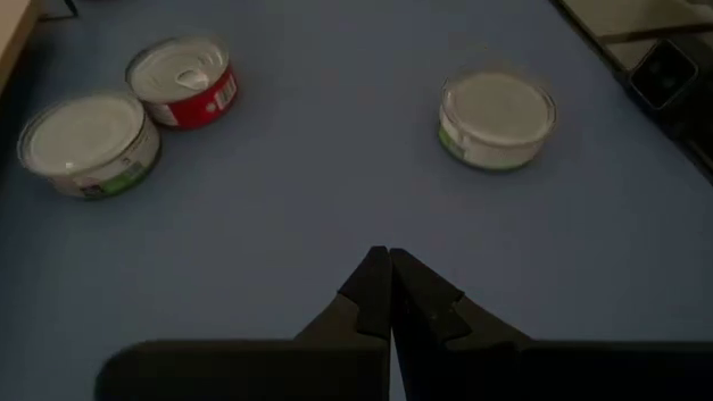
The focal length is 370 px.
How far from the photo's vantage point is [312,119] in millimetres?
306

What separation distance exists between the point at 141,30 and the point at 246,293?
0.317 m

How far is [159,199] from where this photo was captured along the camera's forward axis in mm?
267

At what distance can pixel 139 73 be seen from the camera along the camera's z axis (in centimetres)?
29.8

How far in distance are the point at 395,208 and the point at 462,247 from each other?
5.3cm

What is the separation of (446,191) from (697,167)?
19.6cm

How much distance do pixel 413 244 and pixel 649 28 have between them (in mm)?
346

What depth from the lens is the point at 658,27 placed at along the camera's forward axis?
1.194 ft

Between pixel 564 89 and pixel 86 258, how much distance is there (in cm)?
39.6

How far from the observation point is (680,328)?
214 mm

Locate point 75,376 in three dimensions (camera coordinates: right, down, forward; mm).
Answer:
(-157, 99, 205)

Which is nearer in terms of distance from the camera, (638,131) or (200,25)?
(638,131)

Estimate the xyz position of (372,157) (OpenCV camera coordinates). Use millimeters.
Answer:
(12, -33, 285)

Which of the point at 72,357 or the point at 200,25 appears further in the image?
the point at 200,25

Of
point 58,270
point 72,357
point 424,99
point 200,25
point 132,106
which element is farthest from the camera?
point 200,25

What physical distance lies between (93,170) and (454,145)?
0.252 metres

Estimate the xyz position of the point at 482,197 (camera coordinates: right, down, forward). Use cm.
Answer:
(9.1, -0.2, 26.5)

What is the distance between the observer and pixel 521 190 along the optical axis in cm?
26.7

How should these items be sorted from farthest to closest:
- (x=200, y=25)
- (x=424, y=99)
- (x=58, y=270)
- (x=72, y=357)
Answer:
(x=200, y=25) > (x=424, y=99) > (x=58, y=270) > (x=72, y=357)

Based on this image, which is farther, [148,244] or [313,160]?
[313,160]

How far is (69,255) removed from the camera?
245 mm

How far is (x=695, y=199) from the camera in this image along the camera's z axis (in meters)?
0.261

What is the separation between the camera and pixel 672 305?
0.222 metres
